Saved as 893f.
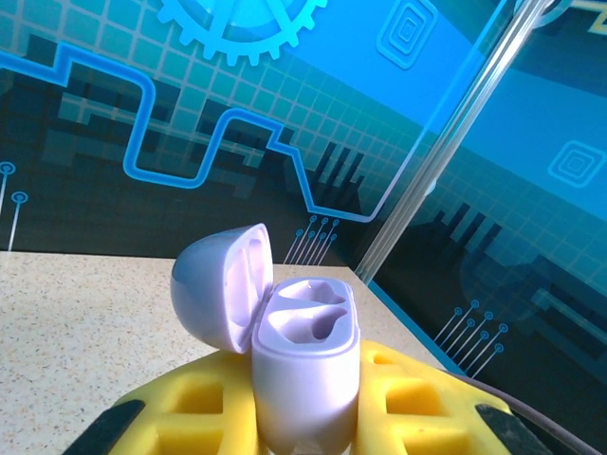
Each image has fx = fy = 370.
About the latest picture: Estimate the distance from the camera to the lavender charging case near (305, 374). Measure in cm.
6.0 cm
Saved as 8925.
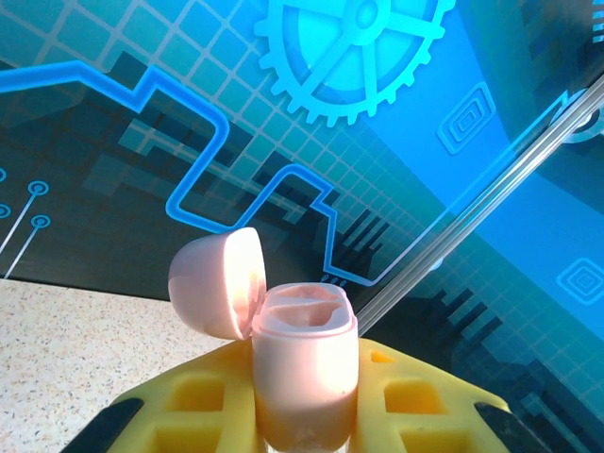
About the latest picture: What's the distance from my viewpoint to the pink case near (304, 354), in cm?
6.1 cm
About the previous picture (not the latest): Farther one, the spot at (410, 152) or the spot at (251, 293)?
the spot at (410, 152)
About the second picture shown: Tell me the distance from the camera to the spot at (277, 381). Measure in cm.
6.3 cm
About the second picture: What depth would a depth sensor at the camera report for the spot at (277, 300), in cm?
8.2 cm
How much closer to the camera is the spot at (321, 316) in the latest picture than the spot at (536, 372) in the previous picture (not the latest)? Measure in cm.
63.2 cm
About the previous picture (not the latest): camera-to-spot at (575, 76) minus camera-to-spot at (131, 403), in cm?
65.2 cm
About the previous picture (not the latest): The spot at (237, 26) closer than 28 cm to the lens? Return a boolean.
false
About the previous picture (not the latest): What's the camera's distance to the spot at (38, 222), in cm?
51.3 cm
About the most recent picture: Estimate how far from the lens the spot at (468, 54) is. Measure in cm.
56.3 cm
